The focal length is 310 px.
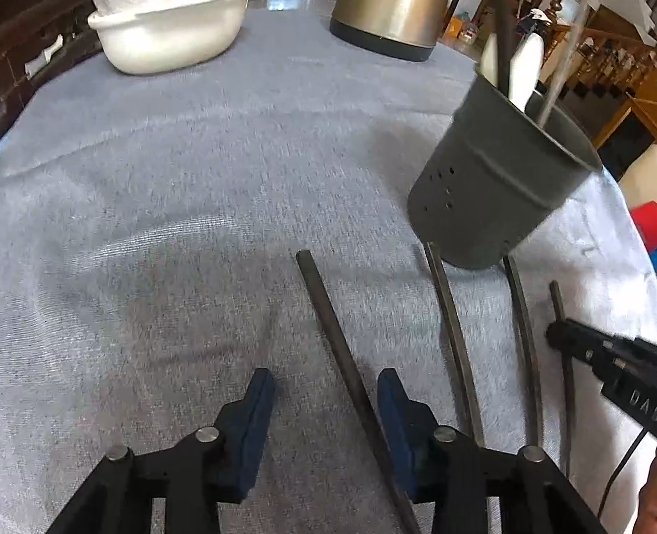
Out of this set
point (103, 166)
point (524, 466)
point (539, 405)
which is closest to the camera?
point (524, 466)

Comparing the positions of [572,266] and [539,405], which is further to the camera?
[572,266]

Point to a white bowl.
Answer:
(169, 35)

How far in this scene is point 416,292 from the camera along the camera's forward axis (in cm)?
15.1

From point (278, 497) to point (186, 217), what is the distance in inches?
5.45

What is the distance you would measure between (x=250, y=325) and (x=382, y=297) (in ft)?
0.207

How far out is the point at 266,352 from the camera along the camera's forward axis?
122 mm

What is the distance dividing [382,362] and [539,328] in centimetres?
11.5

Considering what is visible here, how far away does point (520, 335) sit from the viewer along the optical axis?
15.2 centimetres

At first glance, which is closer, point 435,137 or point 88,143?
point 88,143

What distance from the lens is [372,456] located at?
10.9 cm

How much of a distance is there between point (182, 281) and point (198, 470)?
0.298ft

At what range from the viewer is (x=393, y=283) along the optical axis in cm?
15.1

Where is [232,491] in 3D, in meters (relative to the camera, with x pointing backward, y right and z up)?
(-0.058, -0.024, -0.055)

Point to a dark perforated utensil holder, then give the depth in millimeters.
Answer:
[498,180], 114 millimeters

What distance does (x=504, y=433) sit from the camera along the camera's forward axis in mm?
123

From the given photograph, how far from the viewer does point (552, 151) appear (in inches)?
3.52

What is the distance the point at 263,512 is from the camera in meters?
0.089

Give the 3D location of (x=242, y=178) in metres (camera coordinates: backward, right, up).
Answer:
(-0.167, -0.049, 0.051)
